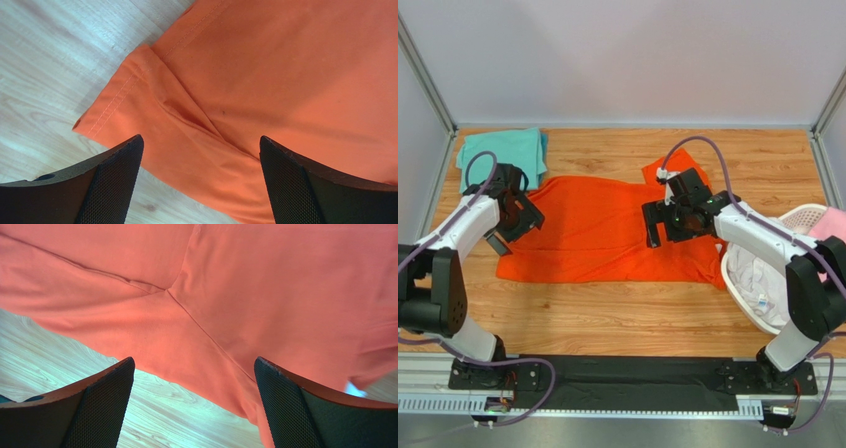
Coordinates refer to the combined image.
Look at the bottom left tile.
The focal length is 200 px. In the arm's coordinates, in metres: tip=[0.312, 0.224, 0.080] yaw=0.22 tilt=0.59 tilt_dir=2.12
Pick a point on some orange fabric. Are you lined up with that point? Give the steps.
Orange fabric: at (280, 293)
Spot straight below the gripper: (210, 330)
Offset right in the picture ~ 0.066 m
Offset up in the picture ~ 0.040 m
Picture right, in the arm's axes = (cos(yaw), sin(yaw)) = (cos(0.22), sin(0.22)) = (0.976, 0.218)
Picture up, in the arm's axes = (-sin(yaw), cos(yaw)) = (-0.218, 0.976)
Move = offset right * picture right + offset up * picture up = 0.066 * (0.976, 0.218) + 0.040 * (-0.218, 0.976) = (0.056, 0.053) m
Goal = tip + move = (0.312, 0.224) + (0.056, 0.053) = (0.368, 0.277) m
Distance to move = sqrt(0.056**2 + 0.053**2) = 0.077 m
Lined up (within 0.02 m)? 0.077 >= 0.02, so no
